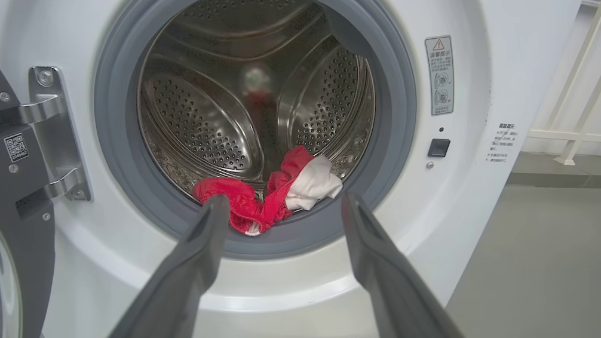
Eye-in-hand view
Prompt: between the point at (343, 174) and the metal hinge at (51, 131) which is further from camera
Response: point at (343, 174)

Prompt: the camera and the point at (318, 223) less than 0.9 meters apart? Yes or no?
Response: yes

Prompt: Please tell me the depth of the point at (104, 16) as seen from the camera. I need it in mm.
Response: 226

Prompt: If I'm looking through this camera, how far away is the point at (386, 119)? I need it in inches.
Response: 12.8

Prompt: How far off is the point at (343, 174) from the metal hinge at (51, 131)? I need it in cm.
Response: 34.5

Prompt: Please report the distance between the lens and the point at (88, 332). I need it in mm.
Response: 377

